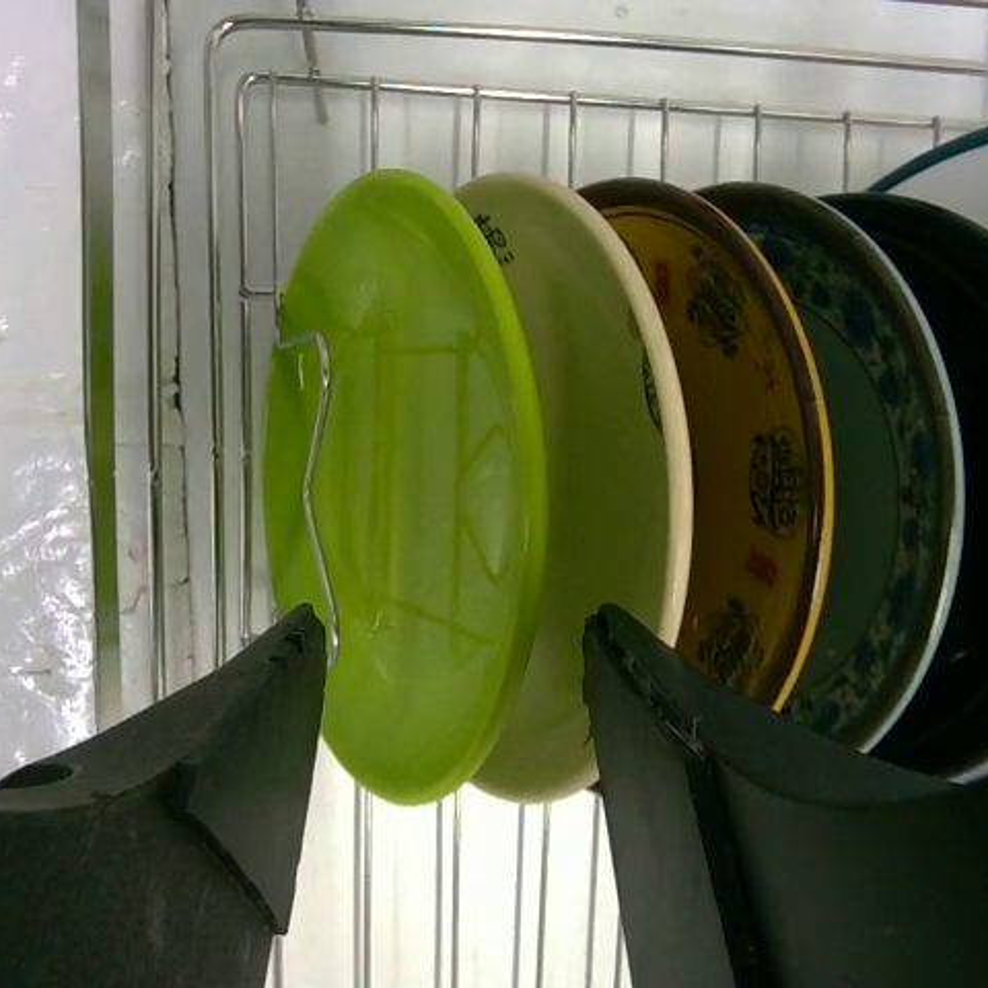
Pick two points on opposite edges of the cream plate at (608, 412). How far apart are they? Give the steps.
Physical span ≈ 12.3 cm
Edges: (570, 190), (586, 787)
Apparent span = √((586 - 570)² + (787 - 190)²) = 597 px
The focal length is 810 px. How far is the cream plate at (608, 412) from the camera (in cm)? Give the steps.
Depth = focal length · physical span / apparent span = 810 · 12.3 / 597 = 16.7 cm
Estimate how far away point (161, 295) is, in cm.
25.8
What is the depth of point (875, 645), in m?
0.162
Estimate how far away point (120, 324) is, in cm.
25.7
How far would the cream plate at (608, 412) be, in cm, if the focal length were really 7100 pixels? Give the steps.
Depth = focal length · physical span / apparent span = 7100 · 12.3 / 597 = 146.3 cm
